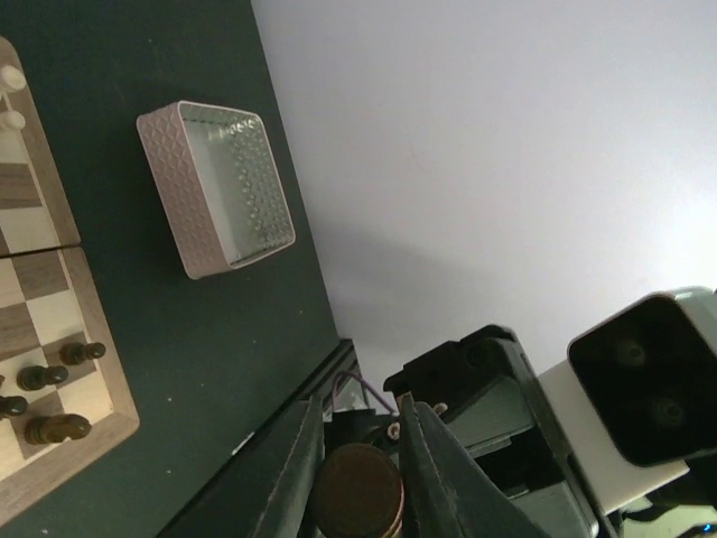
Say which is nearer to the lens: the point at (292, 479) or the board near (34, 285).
the point at (292, 479)
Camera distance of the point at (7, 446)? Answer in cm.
24.7 centimeters
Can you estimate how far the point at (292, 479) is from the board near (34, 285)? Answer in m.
0.290 meters
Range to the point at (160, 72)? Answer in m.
0.472 meters
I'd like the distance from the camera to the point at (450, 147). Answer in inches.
28.8 inches
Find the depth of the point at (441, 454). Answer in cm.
6.6 centimeters
